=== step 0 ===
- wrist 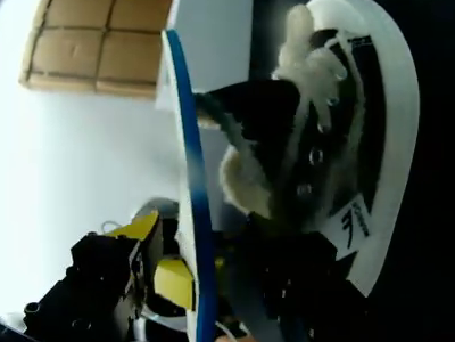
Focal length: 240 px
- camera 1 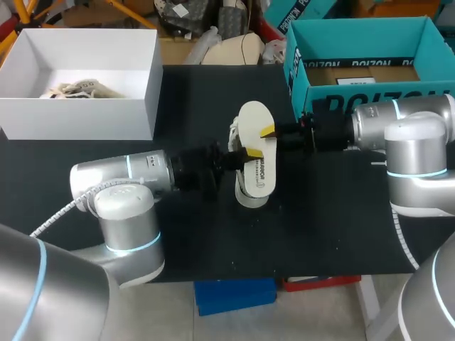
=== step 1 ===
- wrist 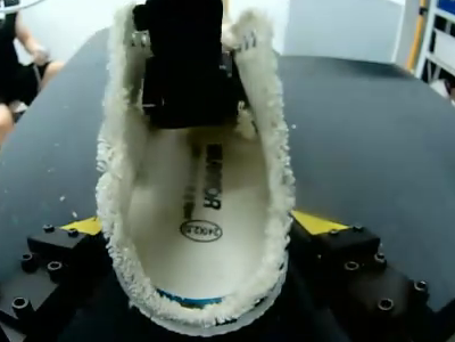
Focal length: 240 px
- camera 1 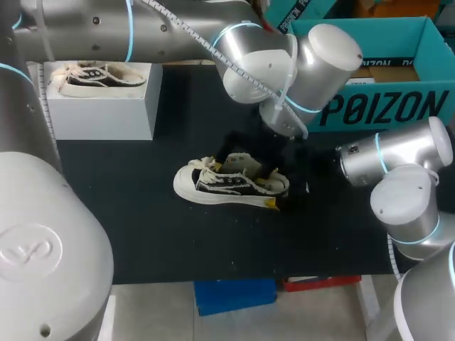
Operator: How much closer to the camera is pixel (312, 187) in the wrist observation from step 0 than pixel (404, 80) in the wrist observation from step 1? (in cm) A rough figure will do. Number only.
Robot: 22
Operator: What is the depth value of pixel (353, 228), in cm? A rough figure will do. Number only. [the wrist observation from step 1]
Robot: 8
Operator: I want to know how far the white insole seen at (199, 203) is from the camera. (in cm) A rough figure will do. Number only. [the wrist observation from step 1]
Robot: 11
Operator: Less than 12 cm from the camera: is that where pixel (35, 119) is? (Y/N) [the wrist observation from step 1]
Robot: N
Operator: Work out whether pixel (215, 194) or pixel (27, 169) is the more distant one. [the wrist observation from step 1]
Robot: pixel (27, 169)
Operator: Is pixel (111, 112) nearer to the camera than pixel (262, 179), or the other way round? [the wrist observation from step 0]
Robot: pixel (262, 179)
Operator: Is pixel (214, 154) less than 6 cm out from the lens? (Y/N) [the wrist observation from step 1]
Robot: N
